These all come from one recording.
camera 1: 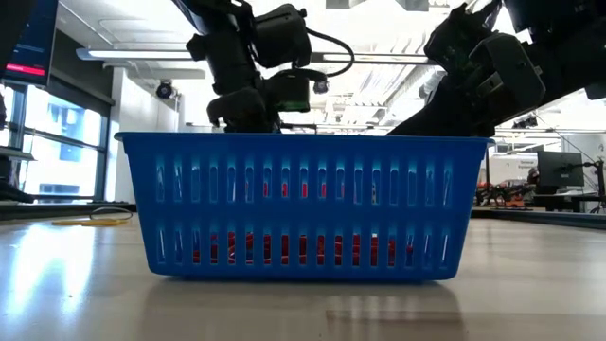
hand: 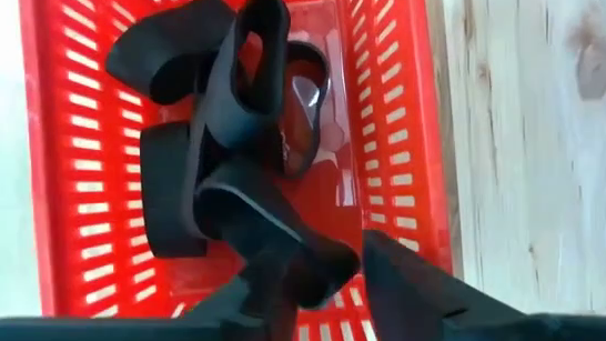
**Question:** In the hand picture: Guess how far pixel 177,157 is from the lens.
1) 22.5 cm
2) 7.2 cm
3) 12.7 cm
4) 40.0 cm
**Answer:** 3)

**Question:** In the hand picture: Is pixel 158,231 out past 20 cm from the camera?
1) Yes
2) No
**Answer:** 2)

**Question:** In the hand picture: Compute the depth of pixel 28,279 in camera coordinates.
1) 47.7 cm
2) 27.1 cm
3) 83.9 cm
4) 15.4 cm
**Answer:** 4)

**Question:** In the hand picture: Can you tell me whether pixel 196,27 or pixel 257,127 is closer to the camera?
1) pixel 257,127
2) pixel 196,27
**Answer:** 1)

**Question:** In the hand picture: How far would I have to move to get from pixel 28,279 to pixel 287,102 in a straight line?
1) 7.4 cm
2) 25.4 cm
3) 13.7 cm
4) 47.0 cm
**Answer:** 3)

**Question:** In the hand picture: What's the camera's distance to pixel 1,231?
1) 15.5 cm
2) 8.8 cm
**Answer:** 1)

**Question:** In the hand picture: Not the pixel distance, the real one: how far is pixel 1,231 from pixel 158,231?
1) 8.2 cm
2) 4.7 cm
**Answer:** 1)

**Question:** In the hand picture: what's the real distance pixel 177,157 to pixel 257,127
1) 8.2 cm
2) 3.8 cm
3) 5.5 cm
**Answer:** 2)

